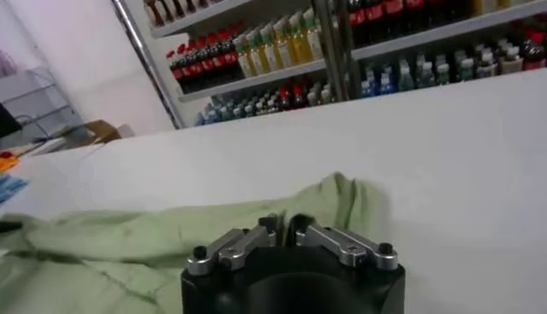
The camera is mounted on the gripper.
- Out of point x=467, y=84 and the shirt at x=128, y=239, which is closer in? Reply in plain English.
- The shirt at x=128, y=239 sits closer.
- nearer the camera? point x=28, y=142 or point x=242, y=37
Reply in plain English.
- Going with point x=242, y=37.
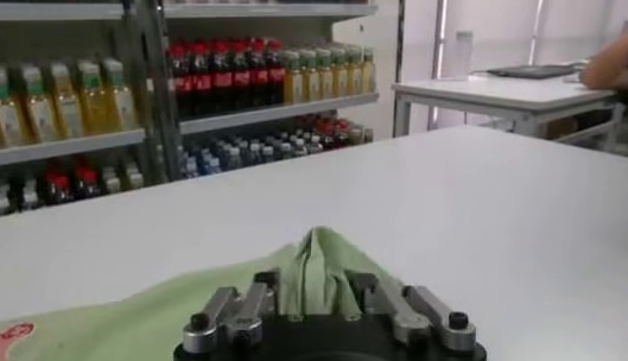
- Out of point x=200, y=61 and the green cloth at x=90, y=341, which is closer in? Reply in plain English.
- The green cloth at x=90, y=341 sits closer.
- nearer the camera? point x=163, y=120 or point x=251, y=164
Reply in plain English.
- Going with point x=163, y=120.
